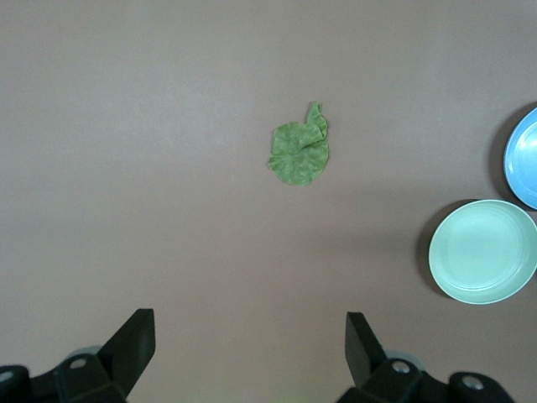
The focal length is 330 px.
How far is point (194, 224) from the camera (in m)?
0.62
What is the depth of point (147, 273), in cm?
64.3
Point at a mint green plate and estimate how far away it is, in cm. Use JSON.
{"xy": [483, 245], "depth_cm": 60.0}
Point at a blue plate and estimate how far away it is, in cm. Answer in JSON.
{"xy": [521, 150], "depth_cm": 57.1}
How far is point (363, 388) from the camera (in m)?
0.09
